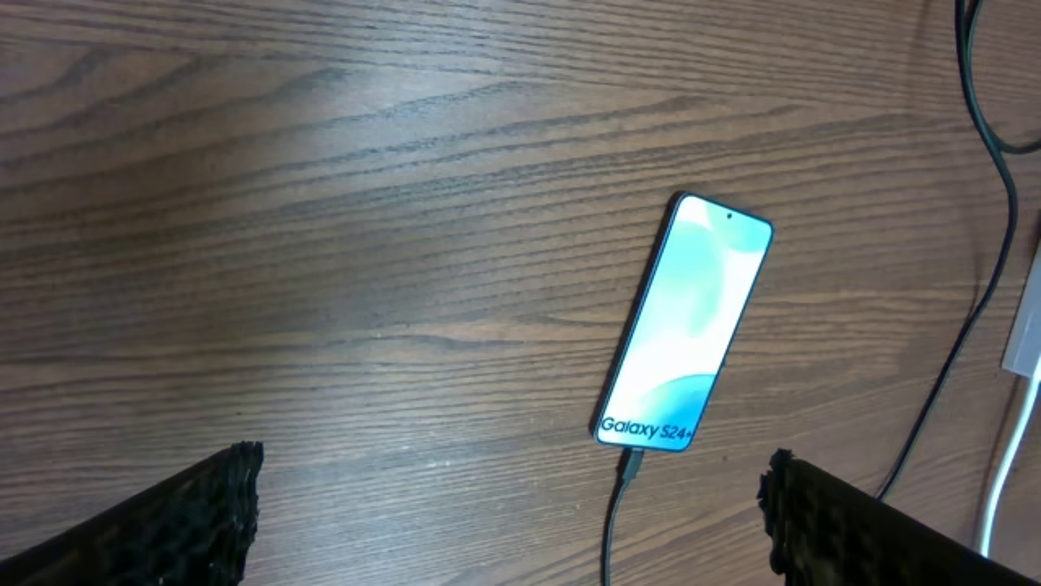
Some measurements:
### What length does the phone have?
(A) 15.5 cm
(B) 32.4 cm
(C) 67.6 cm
(A) 15.5 cm

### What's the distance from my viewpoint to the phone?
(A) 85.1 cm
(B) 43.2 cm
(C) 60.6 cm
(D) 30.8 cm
(D) 30.8 cm

